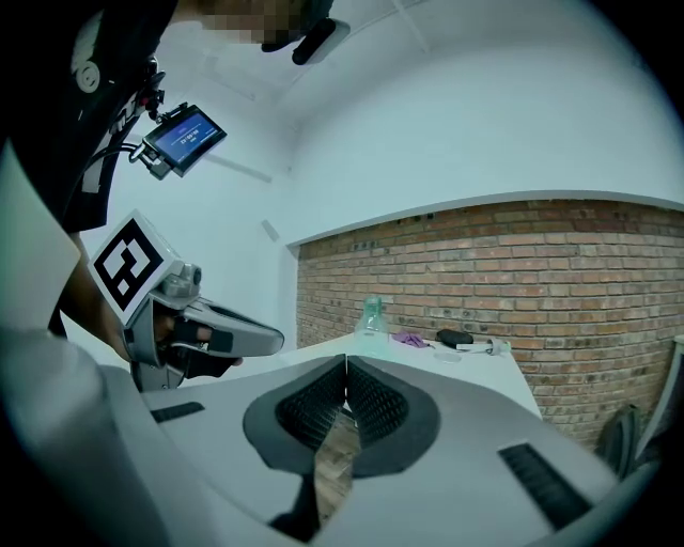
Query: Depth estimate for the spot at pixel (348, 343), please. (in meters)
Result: 0.761 m
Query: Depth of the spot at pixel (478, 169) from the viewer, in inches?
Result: 20.7 in
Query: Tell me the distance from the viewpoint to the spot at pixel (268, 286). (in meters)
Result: 1.505 m
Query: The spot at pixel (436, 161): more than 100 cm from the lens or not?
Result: no
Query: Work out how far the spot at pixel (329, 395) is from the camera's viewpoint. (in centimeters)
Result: 8.4 cm
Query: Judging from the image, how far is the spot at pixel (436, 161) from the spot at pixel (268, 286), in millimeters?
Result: 1626 mm
